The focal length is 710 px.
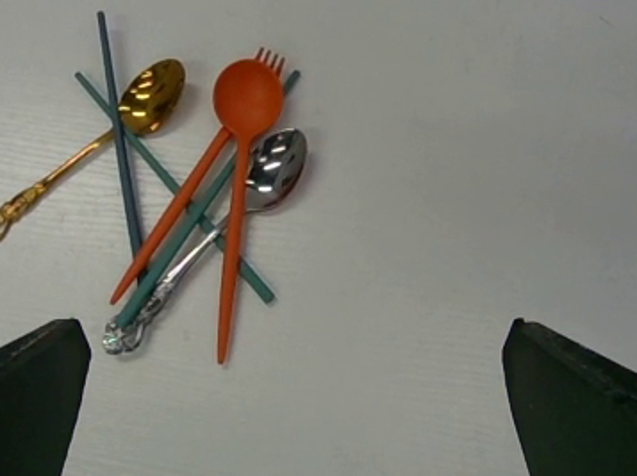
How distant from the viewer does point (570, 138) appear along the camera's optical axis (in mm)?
426

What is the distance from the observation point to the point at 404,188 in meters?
0.419

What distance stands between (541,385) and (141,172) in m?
0.337

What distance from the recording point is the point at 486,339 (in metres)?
0.399

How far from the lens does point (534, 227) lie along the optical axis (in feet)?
1.357

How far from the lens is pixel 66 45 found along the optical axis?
0.443m

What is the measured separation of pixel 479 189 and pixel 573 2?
0.459ft

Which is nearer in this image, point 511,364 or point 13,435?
point 13,435

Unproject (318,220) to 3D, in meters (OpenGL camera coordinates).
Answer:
(0.000, 0.011, -0.415)

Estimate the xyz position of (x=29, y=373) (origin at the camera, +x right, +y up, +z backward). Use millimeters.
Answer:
(-50, -23, -118)

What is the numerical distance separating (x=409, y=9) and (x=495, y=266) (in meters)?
0.171

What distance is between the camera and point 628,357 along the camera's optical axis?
1.301 ft

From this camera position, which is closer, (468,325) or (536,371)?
(536,371)

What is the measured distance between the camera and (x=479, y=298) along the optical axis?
1.326 feet

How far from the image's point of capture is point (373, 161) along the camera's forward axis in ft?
1.389

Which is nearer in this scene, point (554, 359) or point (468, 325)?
point (554, 359)

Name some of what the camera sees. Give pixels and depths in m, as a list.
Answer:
- gold metal spoon (150, 97): 0.410 m
- white table (582, 27): 0.443 m
- silver metal spoon (275, 166): 0.397 m
- orange plastic spoon (245, 100): 0.414 m

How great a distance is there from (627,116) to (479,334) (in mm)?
162
